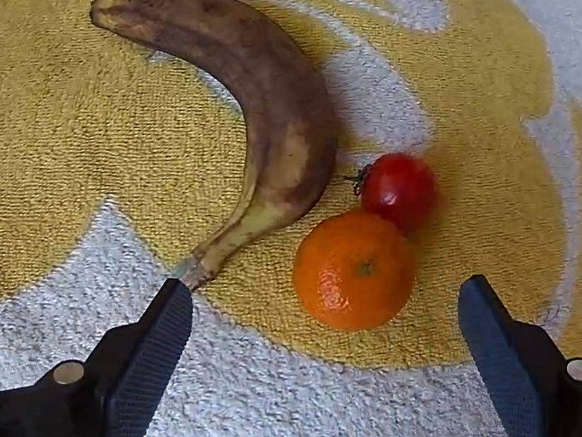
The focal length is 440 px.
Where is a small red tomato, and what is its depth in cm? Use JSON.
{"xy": [399, 187], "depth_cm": 15.2}
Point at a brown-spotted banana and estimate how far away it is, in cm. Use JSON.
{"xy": [251, 96], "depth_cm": 15.2}
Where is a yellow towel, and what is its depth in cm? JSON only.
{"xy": [8, 139], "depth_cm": 13.9}
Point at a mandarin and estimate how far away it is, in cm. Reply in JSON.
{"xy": [354, 271], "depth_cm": 12.8}
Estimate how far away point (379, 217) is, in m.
0.148
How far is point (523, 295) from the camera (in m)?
0.173
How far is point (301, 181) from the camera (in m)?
0.148
